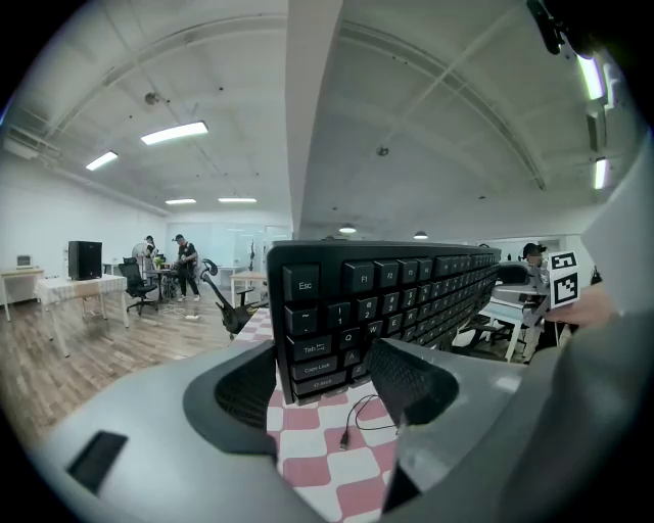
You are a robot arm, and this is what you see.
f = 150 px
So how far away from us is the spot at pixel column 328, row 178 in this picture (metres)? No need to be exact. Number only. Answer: 3.8
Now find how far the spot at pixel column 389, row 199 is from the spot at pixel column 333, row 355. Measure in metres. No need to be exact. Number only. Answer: 5.3
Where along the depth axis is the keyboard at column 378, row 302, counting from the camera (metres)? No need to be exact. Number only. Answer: 0.1
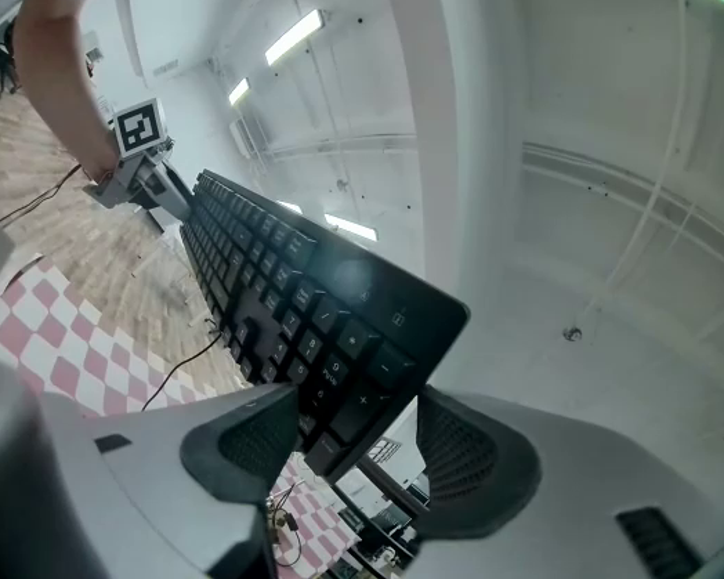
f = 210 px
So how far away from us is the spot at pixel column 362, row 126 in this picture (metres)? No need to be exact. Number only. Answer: 2.4
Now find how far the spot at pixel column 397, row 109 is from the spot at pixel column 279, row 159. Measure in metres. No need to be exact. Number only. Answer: 3.8
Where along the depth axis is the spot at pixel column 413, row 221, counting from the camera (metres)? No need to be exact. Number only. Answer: 3.4
